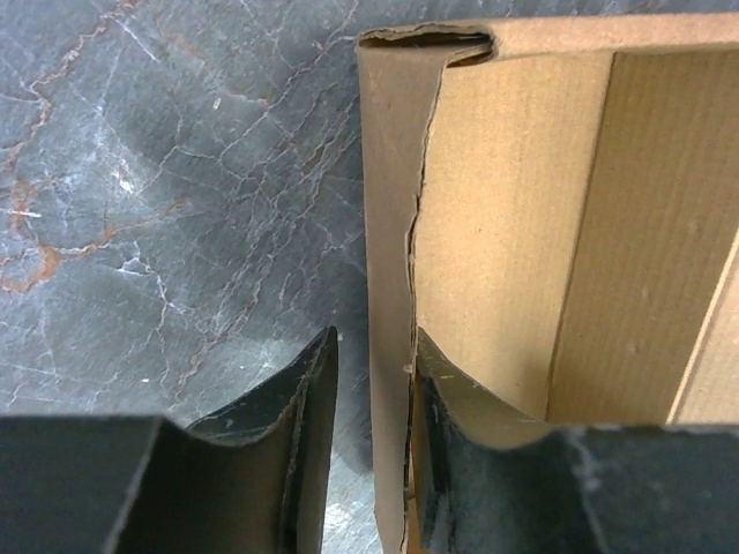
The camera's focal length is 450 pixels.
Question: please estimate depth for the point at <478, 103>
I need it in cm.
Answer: roughly 13.4 centimeters

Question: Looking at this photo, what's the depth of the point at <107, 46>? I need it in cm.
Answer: roughly 10.1 centimeters

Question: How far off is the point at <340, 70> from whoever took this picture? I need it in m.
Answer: roughly 0.119 meters

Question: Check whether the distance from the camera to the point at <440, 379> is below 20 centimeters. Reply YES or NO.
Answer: YES

